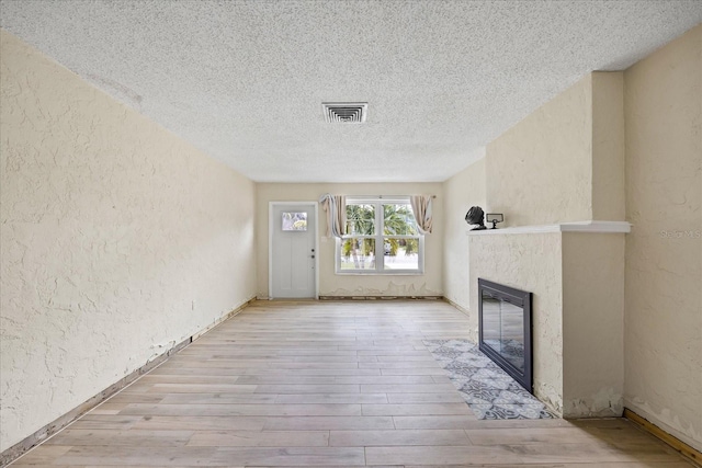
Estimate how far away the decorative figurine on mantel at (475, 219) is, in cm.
338.4
